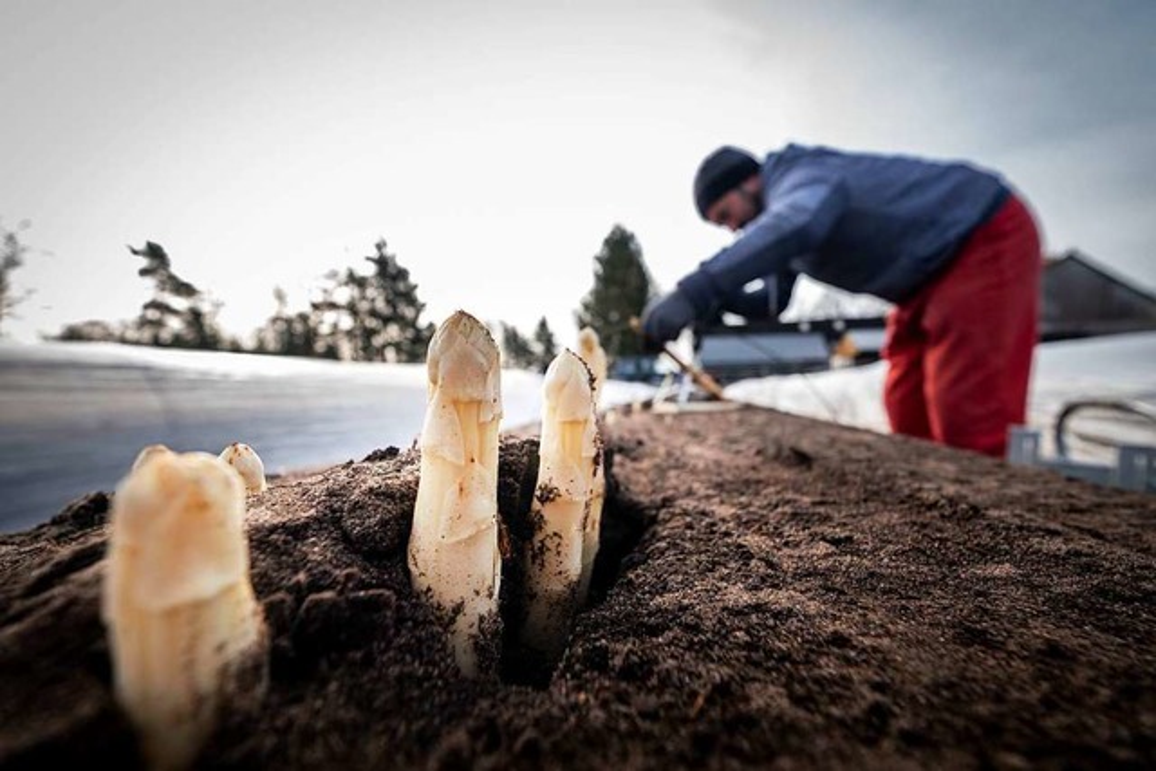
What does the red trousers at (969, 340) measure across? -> 38 cm
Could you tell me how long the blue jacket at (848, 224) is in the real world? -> 90 cm
